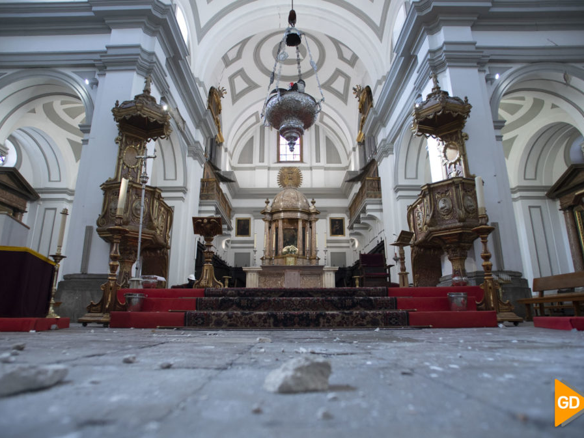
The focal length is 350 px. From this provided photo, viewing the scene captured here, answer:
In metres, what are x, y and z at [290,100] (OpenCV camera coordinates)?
(-0.06, -3.20, 9.39)

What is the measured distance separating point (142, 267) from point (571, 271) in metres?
10.8

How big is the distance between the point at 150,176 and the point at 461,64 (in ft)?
23.8

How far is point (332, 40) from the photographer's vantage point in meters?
14.2

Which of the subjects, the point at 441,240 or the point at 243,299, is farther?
the point at 441,240

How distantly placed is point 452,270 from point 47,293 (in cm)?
586

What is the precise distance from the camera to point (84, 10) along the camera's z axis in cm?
719

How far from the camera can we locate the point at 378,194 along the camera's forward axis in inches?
455

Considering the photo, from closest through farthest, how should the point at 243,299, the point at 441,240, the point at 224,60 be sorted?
the point at 243,299
the point at 441,240
the point at 224,60

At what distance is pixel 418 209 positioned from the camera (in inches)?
257

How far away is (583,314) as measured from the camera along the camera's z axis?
19.2ft

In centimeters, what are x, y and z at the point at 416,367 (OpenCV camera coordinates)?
(41, 49, 116)

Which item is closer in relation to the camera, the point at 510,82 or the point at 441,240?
the point at 441,240

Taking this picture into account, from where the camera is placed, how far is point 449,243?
5.68 m

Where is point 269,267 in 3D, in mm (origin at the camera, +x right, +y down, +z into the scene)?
(-726, 1542, 10980)

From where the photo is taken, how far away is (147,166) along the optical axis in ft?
24.5

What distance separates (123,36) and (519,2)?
26.6 feet

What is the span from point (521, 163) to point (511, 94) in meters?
3.53

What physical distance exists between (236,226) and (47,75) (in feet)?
34.9

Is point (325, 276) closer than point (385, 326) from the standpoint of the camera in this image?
No

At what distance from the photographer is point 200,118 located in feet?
35.3

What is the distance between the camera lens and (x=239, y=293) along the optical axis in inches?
178

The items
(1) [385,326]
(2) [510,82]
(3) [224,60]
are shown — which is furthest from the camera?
(3) [224,60]
